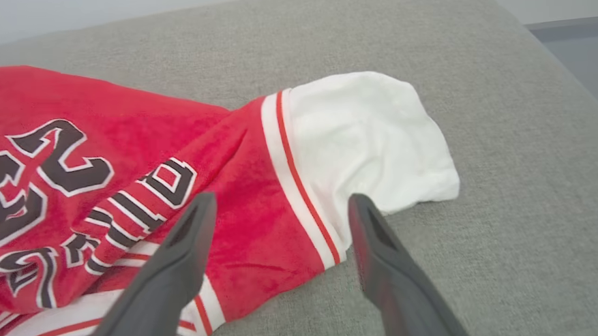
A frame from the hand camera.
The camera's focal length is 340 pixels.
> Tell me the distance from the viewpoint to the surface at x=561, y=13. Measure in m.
0.82 m.
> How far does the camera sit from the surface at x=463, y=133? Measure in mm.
261 mm.
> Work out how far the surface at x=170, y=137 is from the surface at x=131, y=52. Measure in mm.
170 mm.
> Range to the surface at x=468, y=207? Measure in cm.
23 cm.
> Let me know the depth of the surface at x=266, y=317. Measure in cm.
20 cm.
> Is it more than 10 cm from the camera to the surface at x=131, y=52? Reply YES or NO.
YES.
